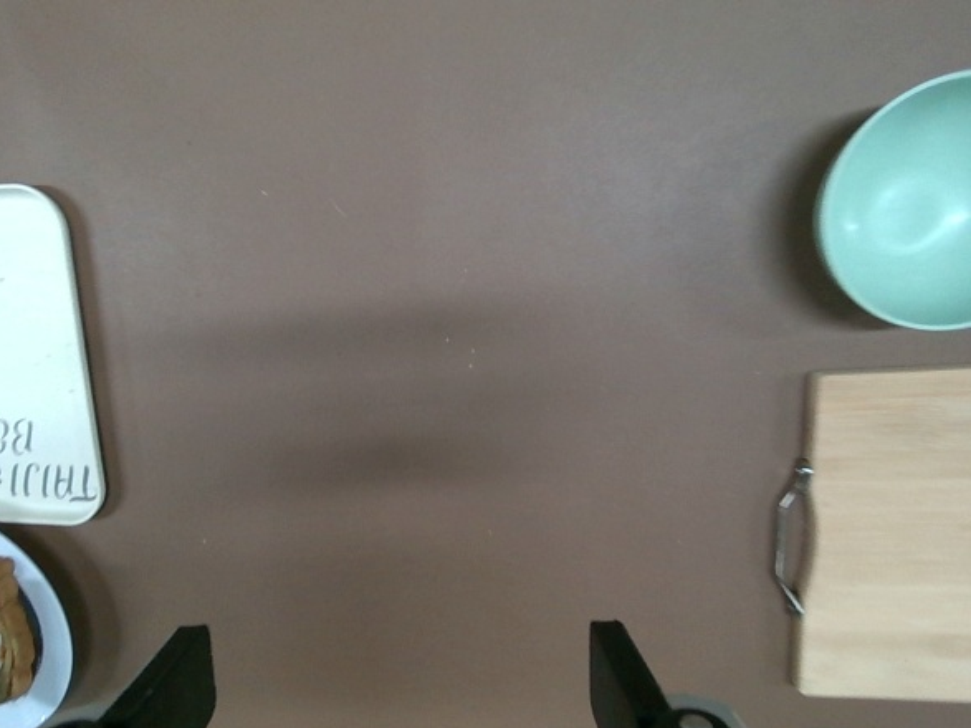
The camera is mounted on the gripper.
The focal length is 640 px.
What is the projected distance from the fingertips to the wooden cutting board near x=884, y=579 along the approach direction? Round it.
Approximately 25 centimeters
Should you shift left or right to be lined up with the wooden cutting board?
Right
